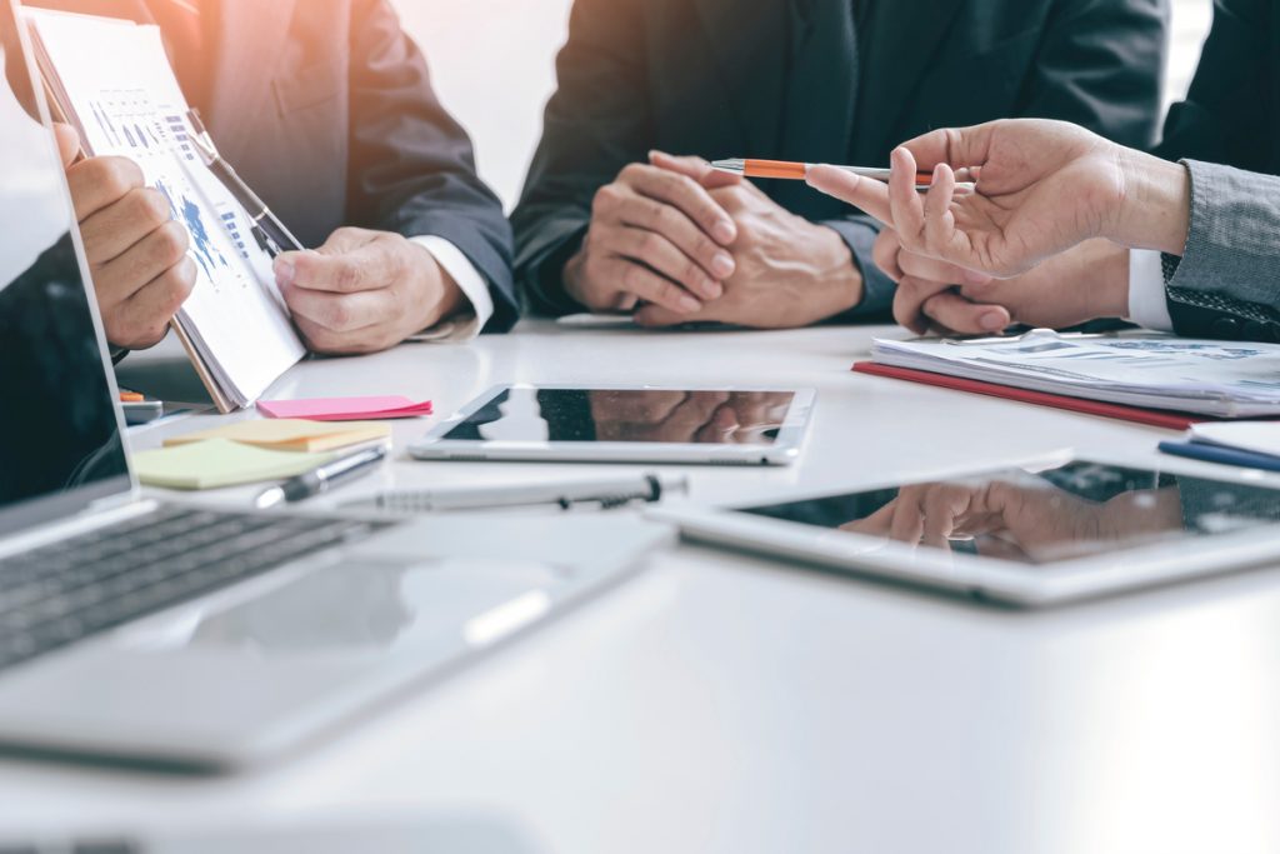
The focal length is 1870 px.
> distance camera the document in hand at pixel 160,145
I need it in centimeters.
roughly 109 cm
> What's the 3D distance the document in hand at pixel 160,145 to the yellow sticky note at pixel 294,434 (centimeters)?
roughly 32 cm
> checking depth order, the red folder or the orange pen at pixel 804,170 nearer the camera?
the red folder
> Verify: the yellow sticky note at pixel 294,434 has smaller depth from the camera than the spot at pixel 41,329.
no
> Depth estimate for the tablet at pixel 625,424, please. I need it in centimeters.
roughly 89 cm
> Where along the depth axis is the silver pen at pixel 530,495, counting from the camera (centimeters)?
roughly 75 cm
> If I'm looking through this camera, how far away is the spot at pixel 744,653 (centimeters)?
roughly 61 cm
